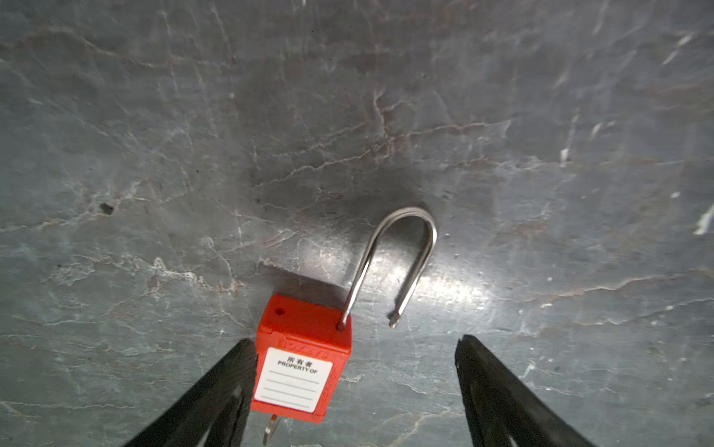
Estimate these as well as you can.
i need the depth for the dark stone counter near 154,155
~0.093m

i need the depth for the key near 270,427
~0.147m

i need the depth for the open red padlock near 301,371
~0.105m

